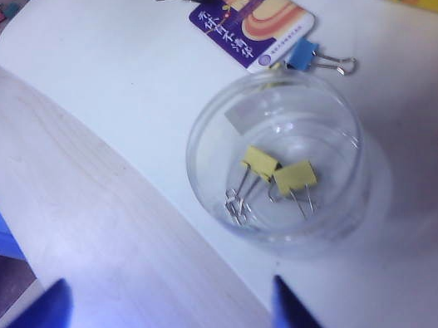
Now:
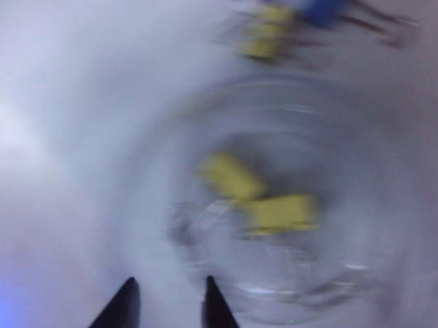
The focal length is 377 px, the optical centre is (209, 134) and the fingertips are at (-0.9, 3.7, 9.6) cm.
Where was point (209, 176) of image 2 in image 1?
[243, 161]
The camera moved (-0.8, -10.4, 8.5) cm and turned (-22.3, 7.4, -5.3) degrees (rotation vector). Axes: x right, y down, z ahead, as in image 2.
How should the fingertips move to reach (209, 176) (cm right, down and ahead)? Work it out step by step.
Match in image 1: (243, 161)
Lens distortion: small
Without the rotation = (243, 161) rotated by (22.3, -7.4, 5.3) degrees = (198, 11)
Parallax in y = 11 − 176 = -165 px
Pixels from centre = 11 − 134 = -123 px
Depth = (focal length × move down − pixels from centre × move ahead) / parallax = (377 × (-10.4) − (-123) × 8.5) / (-165) = (-3920.8 − (-1045.5)) / (-165) = -2875.3 / (-165) = 17.4 cm
Right of the camera = (x − centre x) × depth / focal length = (209 − 209) × 17.4 / 377 = 0.0 cm
Down from the camera = (y − centre y) × depth / focal length = (176 − 134) × 17.4 / 377 = 1.9 cm
Offset = (right, down, depth) − fingertips = (0.0, 1.9, 17.4) − (-0.9, 3.7, 9.6) = (0.9, -1.8, 7.8) cm
Between the fingers? no
